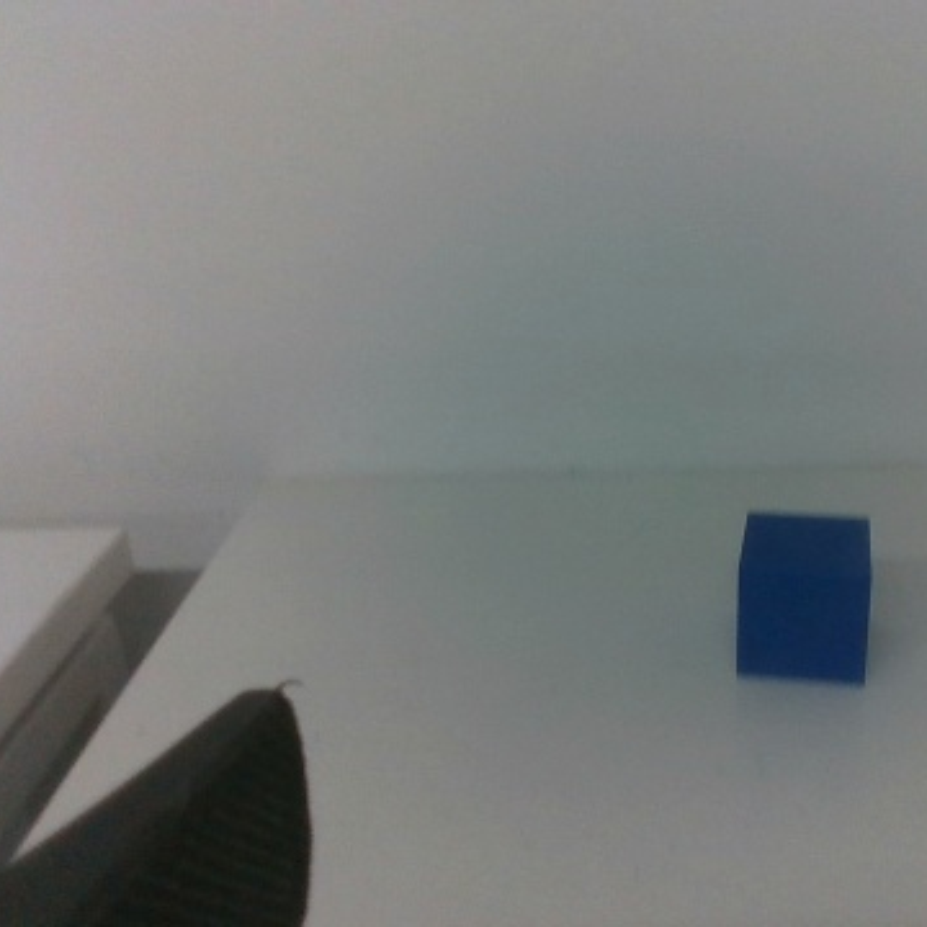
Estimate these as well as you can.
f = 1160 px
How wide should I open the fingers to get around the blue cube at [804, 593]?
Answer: 5.1 cm
